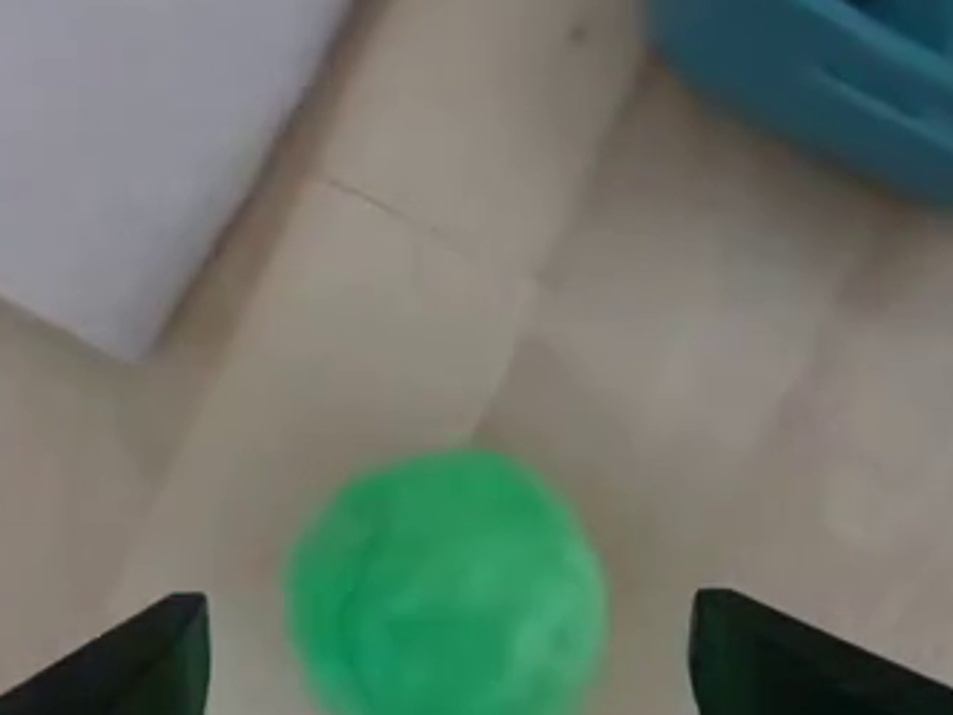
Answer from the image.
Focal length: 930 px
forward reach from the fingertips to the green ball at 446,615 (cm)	0.9
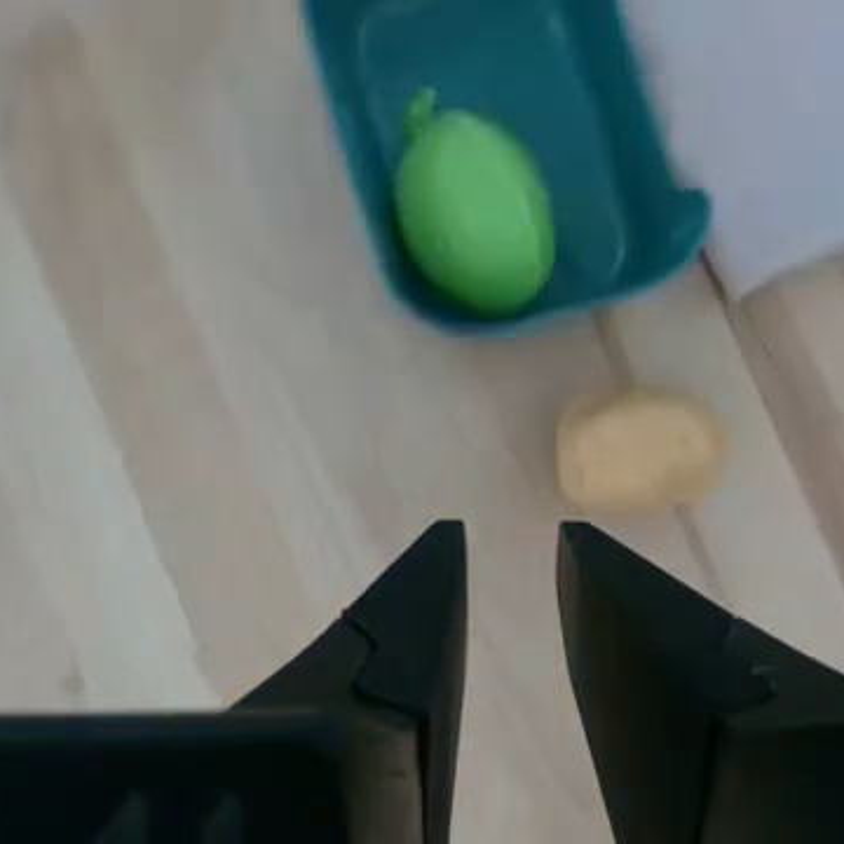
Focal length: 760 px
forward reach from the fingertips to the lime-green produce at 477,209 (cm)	16.1
